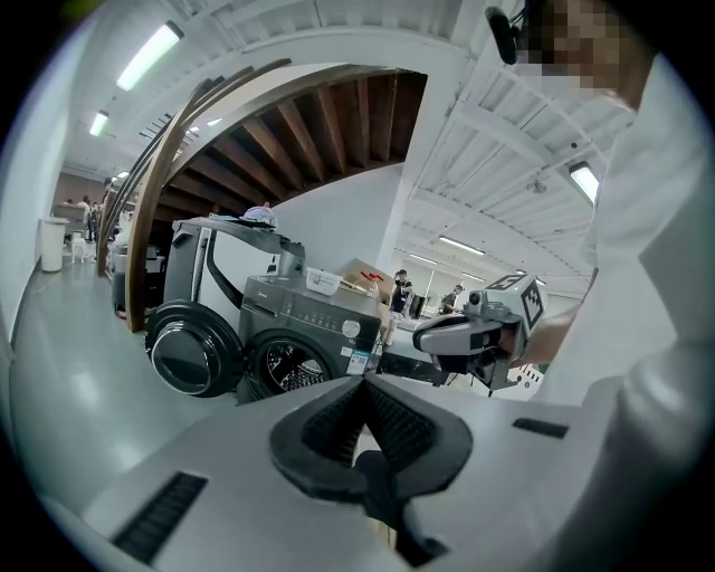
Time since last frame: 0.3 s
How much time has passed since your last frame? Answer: 0.3 s
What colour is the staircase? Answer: The staircase is brown.
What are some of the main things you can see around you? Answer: Washing machine, staircase, ceiling lights, gripper, people
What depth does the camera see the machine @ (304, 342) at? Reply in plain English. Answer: Seen from the camera, the machine @ (304, 342) lies at a depth of 63cm.
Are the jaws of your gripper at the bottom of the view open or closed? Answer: The gripper looks closed, with its jaw tips together.
